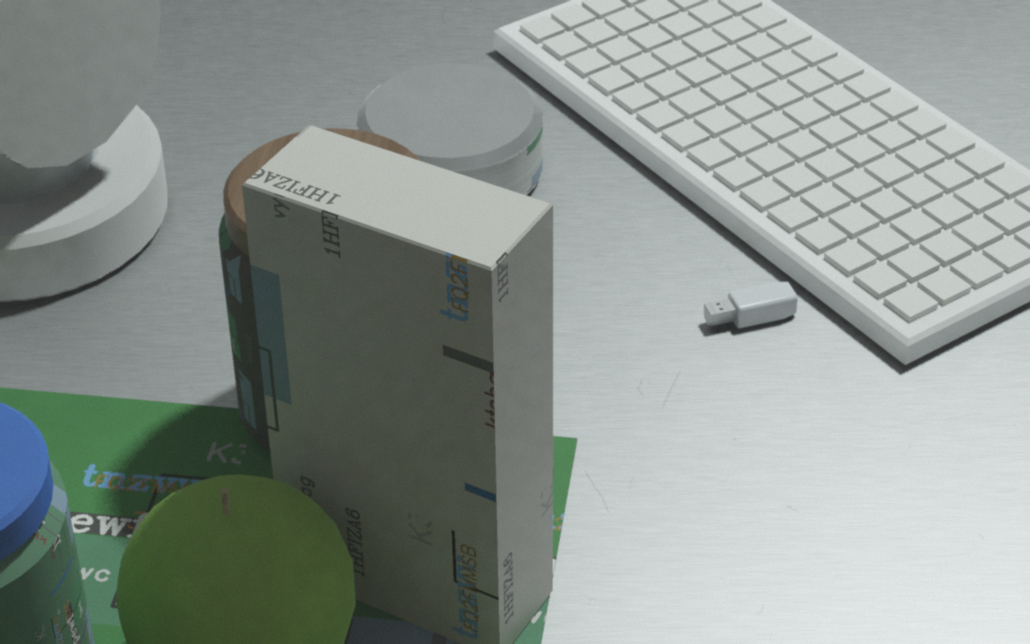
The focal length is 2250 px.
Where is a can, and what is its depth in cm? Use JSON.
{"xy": [462, 121], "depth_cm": 101.9}
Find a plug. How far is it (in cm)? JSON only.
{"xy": [753, 305], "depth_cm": 95.2}
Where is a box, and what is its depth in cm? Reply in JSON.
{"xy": [411, 375], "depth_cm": 74.6}
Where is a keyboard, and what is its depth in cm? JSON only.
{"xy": [799, 156], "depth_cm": 102.6}
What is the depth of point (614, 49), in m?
1.098
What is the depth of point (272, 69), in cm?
111.8
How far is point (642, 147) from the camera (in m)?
1.045
